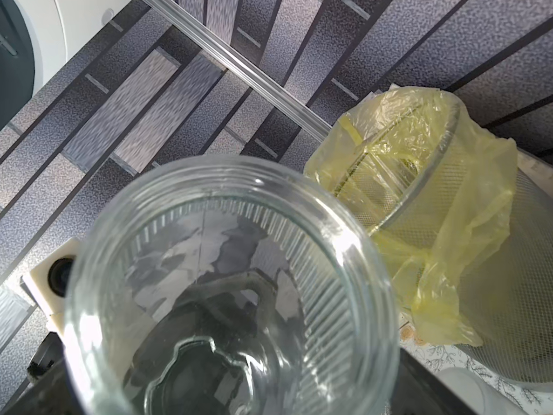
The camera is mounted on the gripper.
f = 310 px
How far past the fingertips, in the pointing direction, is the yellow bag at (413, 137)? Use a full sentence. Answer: The fingertips would come level with the yellow bag after a forward move of 363mm.
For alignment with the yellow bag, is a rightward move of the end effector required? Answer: Yes
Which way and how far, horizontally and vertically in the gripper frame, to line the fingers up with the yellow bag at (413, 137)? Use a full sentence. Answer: It's 250mm to the right and 50mm down in the gripper's frame.
